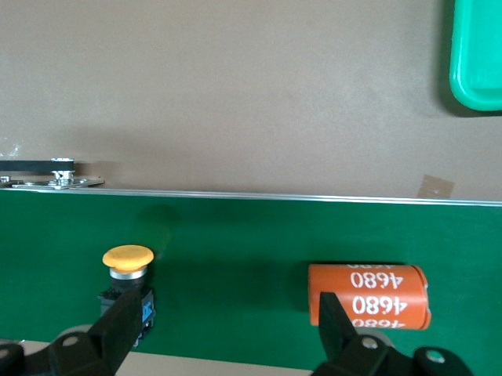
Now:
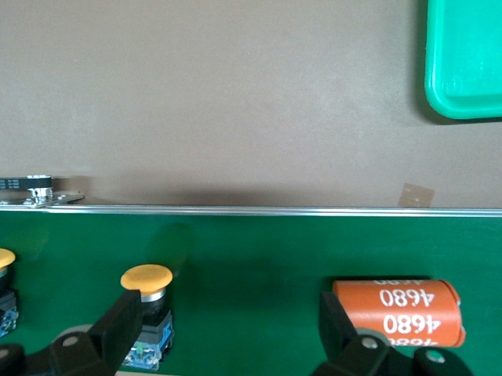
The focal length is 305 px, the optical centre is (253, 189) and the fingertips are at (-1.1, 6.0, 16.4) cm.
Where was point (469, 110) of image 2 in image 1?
[494, 102]
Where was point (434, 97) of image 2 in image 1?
[459, 88]
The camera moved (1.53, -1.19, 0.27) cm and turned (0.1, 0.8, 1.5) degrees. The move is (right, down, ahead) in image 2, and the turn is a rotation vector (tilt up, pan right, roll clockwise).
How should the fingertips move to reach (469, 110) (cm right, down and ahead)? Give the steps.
Same point in image 1: (494, 102)
Lens distortion: small
Without the rotation = (494, 102) rotated by (-0.1, -0.8, -1.5) degrees = (485, 97)
Shift in x = 485 − 469 = 16 px
Pixels from centre = 485 − 253 = 232 px
Depth = (focal length × move right − pixels from centre × move ahead) ÷ shift = (305 × 1.53 − 232 × 0.27) ÷ 16 = (466.65 − 62.64) ÷ 16 = 404.01 ÷ 16 = 25.3 cm
Right of the camera ≈ 18.2 cm
Down from the camera ≈ -6.6 cm
Offset = (right, down, depth) − fingertips = (18.2, -6.6, 25.3) − (-1.1, 6.0, 16.4) = (19.3, -12.6, 8.9) cm
Between the fingers? no
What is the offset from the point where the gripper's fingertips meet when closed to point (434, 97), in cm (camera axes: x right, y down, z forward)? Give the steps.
Same point in image 1: (459, 88)
Lens distortion: small
Without the rotation = (459, 88) rotated by (-0.1, -0.8, -1.5) degrees = (450, 84)
Shift in x = 450 − 434 = 16 px
Pixels from centre = 450 − 253 = 197 px
Depth = (focal length × move right − pixels from centre × move ahead) ÷ shift = (305 × 1.53 − 197 × 0.27) ÷ 16 = (466.65 − 53.19) ÷ 16 = 413.46 ÷ 16 = 25.8 cm
Right of the camera ≈ 15.6 cm
Down from the camera ≈ -7.9 cm
Offset = (right, down, depth) − fingertips = (15.6, -7.9, 25.8) − (-1.1, 6.0, 16.4) = (16.7, -13.9, 9.4) cm
Between the fingers? no
